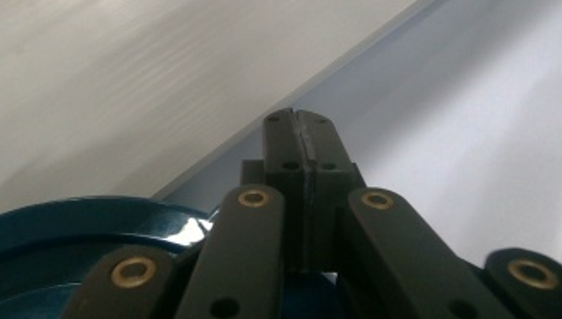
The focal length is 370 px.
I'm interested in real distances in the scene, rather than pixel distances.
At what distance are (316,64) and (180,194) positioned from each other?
8.4cm

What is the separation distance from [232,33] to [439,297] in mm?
151

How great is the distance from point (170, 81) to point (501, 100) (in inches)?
6.18

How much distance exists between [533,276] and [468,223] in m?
0.109

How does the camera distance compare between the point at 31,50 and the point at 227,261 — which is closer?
the point at 227,261

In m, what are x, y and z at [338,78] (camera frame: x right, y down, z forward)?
(0.028, -0.040, 0.183)

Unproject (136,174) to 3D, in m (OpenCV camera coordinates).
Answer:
(-0.059, 0.006, 0.150)

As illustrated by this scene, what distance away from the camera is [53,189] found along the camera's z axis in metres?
0.146

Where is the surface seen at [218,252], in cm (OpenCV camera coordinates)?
(-1.1, 1.6, 6.3)

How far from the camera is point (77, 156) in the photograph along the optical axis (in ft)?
0.496

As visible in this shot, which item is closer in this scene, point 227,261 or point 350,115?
point 227,261

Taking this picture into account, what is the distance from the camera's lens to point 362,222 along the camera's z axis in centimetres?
7.1

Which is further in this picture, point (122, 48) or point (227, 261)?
point (122, 48)

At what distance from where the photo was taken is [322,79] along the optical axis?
17.8cm

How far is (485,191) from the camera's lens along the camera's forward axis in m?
0.167

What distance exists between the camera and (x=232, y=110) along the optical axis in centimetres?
16.1

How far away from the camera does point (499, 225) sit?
0.162 meters

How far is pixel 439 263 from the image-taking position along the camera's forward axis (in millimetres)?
60

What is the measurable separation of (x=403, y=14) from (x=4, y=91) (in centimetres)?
19.0

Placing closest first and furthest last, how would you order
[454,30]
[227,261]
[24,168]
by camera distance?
[227,261]
[24,168]
[454,30]

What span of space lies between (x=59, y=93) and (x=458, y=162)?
182mm

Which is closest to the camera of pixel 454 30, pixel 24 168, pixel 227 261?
pixel 227 261

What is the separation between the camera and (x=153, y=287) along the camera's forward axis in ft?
0.187
